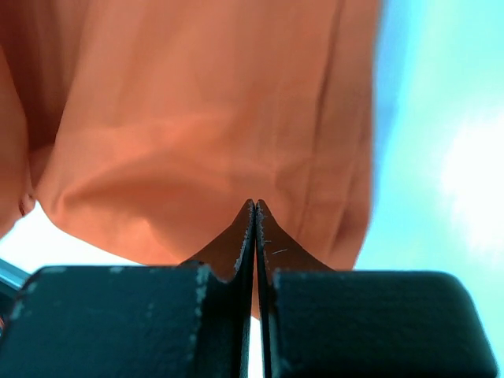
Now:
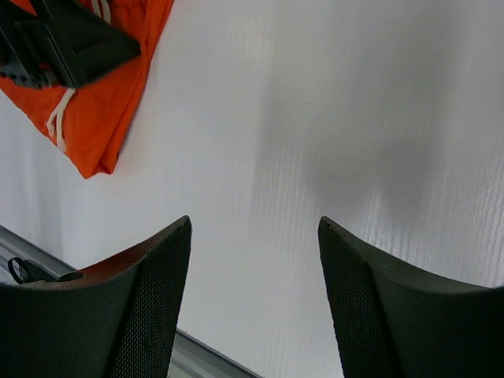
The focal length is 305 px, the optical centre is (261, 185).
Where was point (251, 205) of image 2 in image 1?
hidden
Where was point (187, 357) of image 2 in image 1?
out of view
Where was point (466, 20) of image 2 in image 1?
out of view
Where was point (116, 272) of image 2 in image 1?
on the gripper
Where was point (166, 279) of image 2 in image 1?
on the gripper
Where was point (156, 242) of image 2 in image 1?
on the gripper
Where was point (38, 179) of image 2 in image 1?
out of view
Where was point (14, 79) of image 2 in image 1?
out of view
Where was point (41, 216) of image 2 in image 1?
out of view
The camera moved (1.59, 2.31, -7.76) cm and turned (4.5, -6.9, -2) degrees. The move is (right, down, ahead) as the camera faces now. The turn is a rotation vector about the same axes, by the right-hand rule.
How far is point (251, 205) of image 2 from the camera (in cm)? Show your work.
Same point in image 1: hidden, so can't triangulate
Depth ~ 25.6 cm
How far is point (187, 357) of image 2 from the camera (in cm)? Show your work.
Same point in image 1: out of view, so can't triangulate
Depth ~ 30.7 cm
